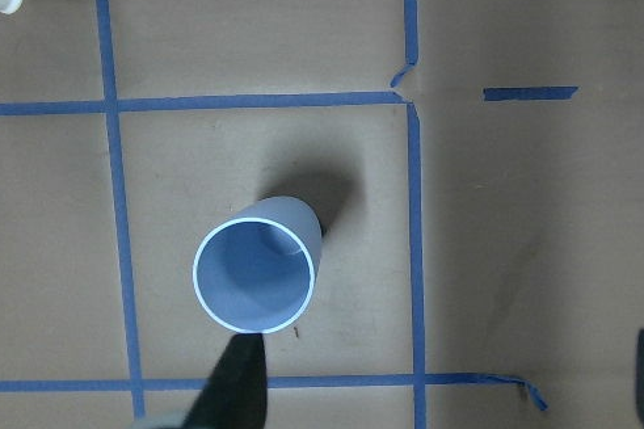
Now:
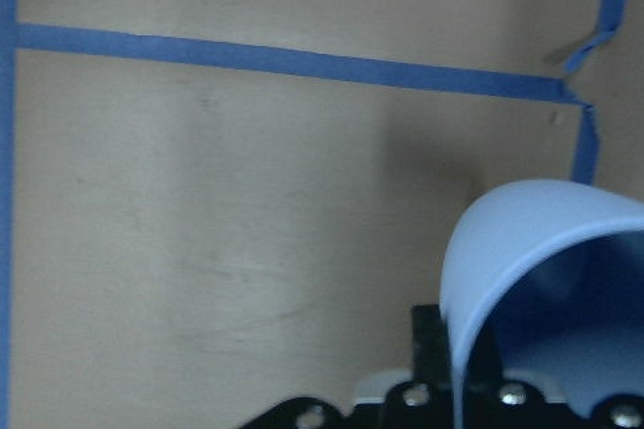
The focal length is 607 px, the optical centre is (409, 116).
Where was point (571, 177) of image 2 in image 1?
[407, 141]
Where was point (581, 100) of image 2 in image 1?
[406, 100]
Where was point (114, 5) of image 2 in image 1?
[163, 85]
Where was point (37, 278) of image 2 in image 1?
[140, 229]
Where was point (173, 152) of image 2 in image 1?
[201, 154]
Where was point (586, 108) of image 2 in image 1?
[409, 104]
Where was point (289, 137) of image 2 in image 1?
[258, 139]
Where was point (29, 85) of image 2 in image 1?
[126, 130]
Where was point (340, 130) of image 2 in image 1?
[283, 132]
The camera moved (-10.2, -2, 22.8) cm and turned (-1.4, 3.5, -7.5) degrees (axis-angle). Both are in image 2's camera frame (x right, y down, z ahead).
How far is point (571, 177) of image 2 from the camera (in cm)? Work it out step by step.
In image 1: (407, 141)
Lens distortion: small
Without the rotation = (407, 141) rotated by (1.4, -3.5, 7.5) degrees = (368, 123)
Parallax in x = 368 - 571 = -203 px
Pixels from centre = 368 - 409 = -41 px
Depth = (focal length * move right - pixels from centre * move ahead) / parallax = (607 * (-10.2) - (-41) * 22.8) / (-203) = (-6191.4 - (-934.8)) / (-203) = -5256.6 / (-203) = 25.9 cm
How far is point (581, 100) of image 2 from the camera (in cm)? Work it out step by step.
In image 1: (406, 100)
Lens distortion: small
Without the rotation = (406, 100) rotated by (1.4, -3.5, 7.5) degrees = (372, 82)
Parallax in x = 372 - 581 = -209 px
Pixels from centre = 372 - 409 = -37 px
Depth = (focal length * move right - pixels from centre * move ahead) / parallax = (607 * (-10.2) - (-37) * 22.8) / (-209) = (-6191.4 - (-843.6)) / (-209) = -5347.8 / (-209) = 25.6 cm
